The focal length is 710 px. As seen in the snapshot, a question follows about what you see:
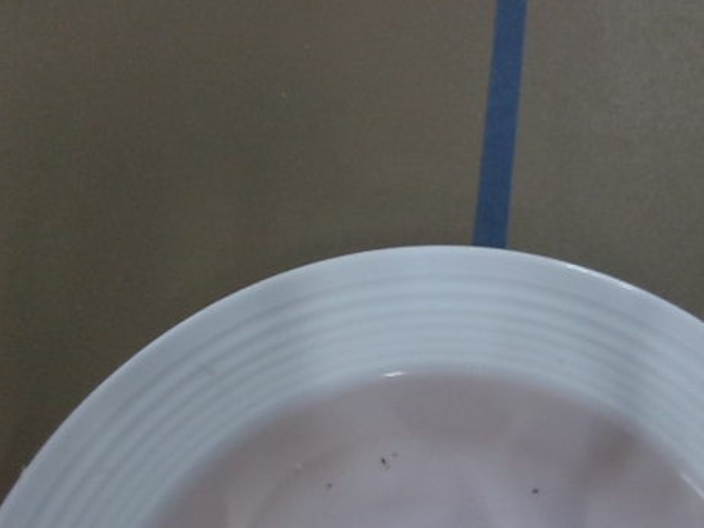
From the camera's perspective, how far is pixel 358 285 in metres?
0.171

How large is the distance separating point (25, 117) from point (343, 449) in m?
0.147

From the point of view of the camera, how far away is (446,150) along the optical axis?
0.219 meters

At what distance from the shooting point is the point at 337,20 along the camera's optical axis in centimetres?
23.6

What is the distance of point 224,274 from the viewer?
21.1 centimetres

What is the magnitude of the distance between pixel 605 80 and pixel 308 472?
5.90 inches

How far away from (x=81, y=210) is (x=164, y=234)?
2.7cm

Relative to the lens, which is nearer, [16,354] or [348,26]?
[16,354]

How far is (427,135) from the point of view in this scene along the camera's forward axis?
22.1 cm

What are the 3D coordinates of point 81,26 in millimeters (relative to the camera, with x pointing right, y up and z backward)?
(-88, 77, -242)

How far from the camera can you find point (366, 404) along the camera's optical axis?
17.3 cm

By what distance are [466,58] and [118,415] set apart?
148 mm

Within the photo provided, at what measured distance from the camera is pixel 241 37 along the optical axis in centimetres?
23.6

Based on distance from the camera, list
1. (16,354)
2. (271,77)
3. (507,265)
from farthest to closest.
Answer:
(271,77), (16,354), (507,265)

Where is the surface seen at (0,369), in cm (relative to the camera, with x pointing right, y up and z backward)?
(-9.9, -3.0, -20.7)

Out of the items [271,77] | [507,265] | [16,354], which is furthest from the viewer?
[271,77]

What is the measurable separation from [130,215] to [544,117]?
0.130 meters

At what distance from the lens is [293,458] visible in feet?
0.576

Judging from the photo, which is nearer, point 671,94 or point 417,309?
point 417,309

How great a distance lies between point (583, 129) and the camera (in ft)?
0.714

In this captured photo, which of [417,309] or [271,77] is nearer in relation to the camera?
[417,309]

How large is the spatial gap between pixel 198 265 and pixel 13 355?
57 millimetres

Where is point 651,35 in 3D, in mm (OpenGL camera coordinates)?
(97, 74, -226)
